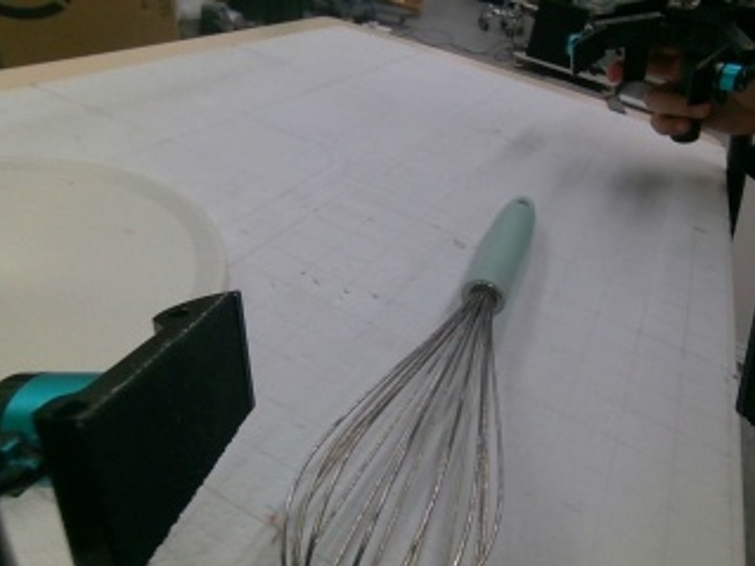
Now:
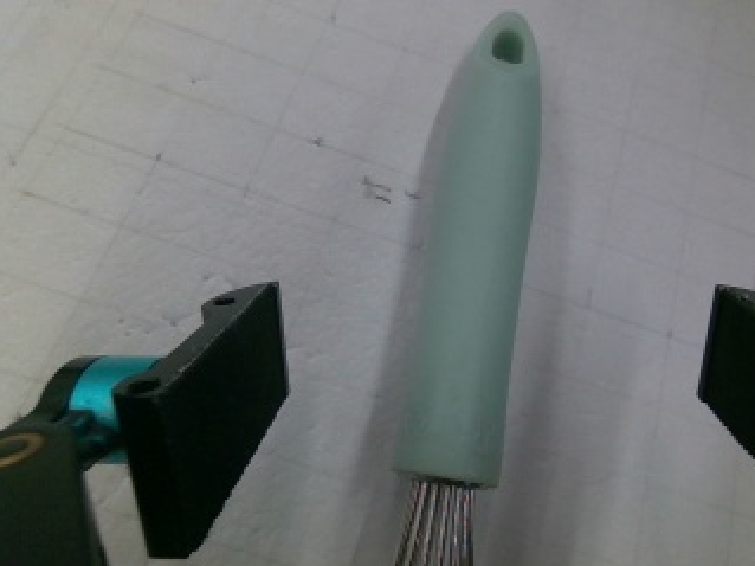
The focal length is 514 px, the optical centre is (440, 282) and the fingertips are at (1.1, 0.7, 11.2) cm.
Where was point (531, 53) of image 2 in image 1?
[531, 201]
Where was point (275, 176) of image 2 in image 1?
[416, 233]
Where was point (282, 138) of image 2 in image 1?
[421, 223]
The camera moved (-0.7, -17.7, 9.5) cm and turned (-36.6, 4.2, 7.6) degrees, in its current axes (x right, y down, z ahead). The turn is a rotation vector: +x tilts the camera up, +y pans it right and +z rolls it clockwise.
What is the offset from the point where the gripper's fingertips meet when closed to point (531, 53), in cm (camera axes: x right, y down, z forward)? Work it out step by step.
In image 1: (531, 201)
Lens distortion: small
Corrected for the turn = (531, 201) rotated by (36.6, -4.2, -7.6) degrees = (476, -253)
Parallax in y = -253 - 53 = -306 px
Pixels from centre = -253 - 282 = -535 px
Depth = (focal length * move down - pixels from centre * move ahead) / parallax = (514 * (-17.7) - (-535) * 9.5) / (-306) = (-9097.8 - (-5082.5)) / (-306) = -4015.3 / (-306) = 13.1 cm
Right of the camera = (x - centre x) * depth / focal length = (531 - 440) * 13.1 / 514 = 2.3 cm
Down from the camera = (y - centre y) * depth / focal length = (53 - 282) * 13.1 / 514 = -5.8 cm
Offset = (right, down, depth) - fingertips = (2.3, -5.8, 13.1) - (1.1, 0.7, 11.2) = (1.2, -6.5, 1.9) cm
Is that point where the fingertips would close? no
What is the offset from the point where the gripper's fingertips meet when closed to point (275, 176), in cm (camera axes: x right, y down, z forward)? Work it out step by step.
In image 1: (416, 233)
Lens distortion: small
Corrected for the turn = (416, 233) rotated by (36.6, -4.2, -7.6) degrees = (326, -174)
Parallax in y = -174 - 176 = -350 px
Pixels from centre = -174 - 282 = -456 px
Depth = (focal length * move down - pixels from centre * move ahead) / parallax = (514 * (-17.7) - (-456) * 9.5) / (-350) = (-9097.8 - (-4332)) / (-350) = -4765.8 / (-350) = 13.6 cm
Right of the camera = (x - centre x) * depth / focal length = (275 - 440) * 13.6 / 514 = -4.4 cm
Down from the camera = (y - centre y) * depth / focal length = (176 - 282) * 13.6 / 514 = -2.8 cm
Offset = (right, down, depth) - fingertips = (-4.4, -2.8, 13.6) - (1.1, 0.7, 11.2) = (-5.5, -3.5, 2.4) cm
Is that point where the fingertips would close? no
